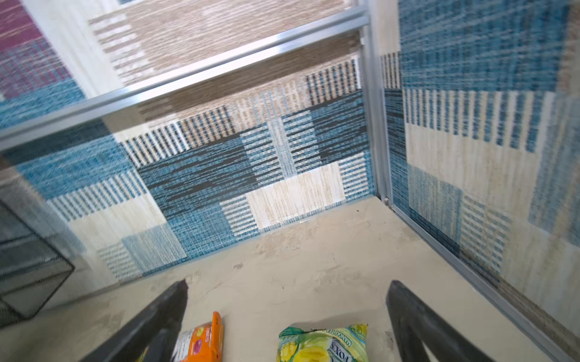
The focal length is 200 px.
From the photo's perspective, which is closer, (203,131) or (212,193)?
(203,131)

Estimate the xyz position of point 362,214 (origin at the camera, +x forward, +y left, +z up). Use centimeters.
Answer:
(48.8, -18.2, -8.1)

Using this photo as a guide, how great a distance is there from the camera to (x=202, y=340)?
1.032ft

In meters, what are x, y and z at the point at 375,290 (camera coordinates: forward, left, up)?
(0.331, -0.144, -0.170)

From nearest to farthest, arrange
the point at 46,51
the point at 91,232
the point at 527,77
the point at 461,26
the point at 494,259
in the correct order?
the point at 527,77 < the point at 461,26 < the point at 494,259 < the point at 46,51 < the point at 91,232

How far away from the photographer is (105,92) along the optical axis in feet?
1.314

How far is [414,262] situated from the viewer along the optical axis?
350 millimetres

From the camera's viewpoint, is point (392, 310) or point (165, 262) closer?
point (392, 310)

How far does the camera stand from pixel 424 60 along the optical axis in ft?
1.029

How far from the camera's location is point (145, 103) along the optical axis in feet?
1.384

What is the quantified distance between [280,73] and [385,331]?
1.518 ft

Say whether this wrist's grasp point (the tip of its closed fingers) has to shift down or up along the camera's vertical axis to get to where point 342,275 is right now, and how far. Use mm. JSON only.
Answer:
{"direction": "down", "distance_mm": 115}

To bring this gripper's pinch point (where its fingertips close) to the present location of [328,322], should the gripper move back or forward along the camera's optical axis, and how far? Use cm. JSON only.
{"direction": "forward", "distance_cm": 21.7}

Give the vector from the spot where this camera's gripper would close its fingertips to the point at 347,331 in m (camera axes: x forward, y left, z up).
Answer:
(0.160, -0.076, -0.128)

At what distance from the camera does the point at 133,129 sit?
1.443ft

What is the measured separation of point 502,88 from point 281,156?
0.383m

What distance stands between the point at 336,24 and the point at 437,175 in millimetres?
311

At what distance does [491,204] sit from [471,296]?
0.123 meters

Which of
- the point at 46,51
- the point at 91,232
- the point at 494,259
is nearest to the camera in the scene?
the point at 494,259

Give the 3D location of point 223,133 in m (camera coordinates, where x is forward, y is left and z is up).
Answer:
(0.469, 0.146, 0.098)

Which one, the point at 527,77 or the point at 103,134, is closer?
the point at 527,77

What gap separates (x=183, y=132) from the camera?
457 millimetres

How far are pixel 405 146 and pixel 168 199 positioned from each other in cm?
56.2

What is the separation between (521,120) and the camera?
8.61 inches

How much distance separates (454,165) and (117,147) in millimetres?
651

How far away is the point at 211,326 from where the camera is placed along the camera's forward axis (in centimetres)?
33.4

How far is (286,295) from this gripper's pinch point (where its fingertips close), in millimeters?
312
